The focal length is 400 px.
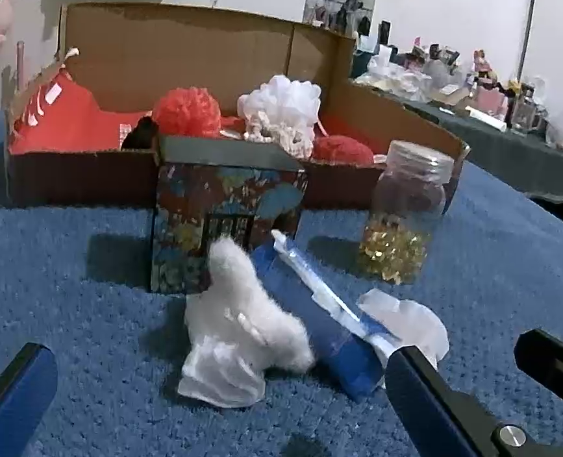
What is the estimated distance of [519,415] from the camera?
14.9 centimetres

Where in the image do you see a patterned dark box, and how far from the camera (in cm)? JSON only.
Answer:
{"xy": [223, 223], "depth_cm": 17.5}

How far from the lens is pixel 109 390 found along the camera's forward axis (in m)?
0.124

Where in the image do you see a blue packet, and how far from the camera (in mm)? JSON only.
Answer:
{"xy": [323, 317], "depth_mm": 155}

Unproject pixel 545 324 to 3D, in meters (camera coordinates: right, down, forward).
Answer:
(0.183, 0.063, 0.223)

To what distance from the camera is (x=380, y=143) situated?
43.4cm

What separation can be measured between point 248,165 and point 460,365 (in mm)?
140

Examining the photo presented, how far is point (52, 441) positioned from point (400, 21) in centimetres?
173.9

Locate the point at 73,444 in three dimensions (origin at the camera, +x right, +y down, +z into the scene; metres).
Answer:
(-0.063, 0.069, 0.100)

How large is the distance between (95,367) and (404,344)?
0.427 ft

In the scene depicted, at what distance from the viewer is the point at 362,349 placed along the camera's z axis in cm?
15.0

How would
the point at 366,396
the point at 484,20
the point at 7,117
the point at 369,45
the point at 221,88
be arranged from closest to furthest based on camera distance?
1. the point at 366,396
2. the point at 7,117
3. the point at 221,88
4. the point at 369,45
5. the point at 484,20

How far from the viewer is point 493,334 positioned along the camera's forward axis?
203 mm

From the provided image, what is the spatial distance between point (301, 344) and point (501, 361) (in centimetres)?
12.6

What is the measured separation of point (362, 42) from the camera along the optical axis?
4.330ft

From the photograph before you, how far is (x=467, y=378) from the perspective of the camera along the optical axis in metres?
0.168

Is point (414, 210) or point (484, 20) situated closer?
point (414, 210)

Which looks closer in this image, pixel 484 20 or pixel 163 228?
pixel 163 228

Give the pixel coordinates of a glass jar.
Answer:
(408, 223)

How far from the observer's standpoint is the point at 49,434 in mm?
100

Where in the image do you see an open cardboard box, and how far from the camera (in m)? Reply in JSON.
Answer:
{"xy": [197, 48], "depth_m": 0.443}
